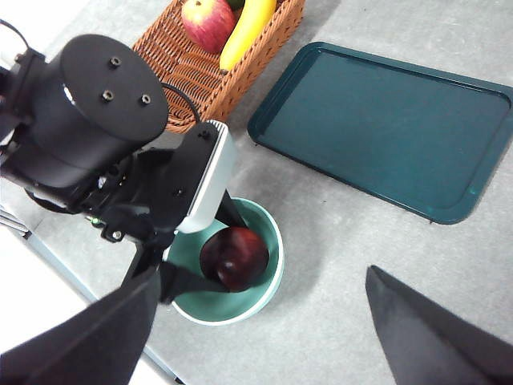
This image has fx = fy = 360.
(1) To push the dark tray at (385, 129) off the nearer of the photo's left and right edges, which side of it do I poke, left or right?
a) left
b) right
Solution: a
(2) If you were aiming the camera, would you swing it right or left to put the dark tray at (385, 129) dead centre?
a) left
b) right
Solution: b
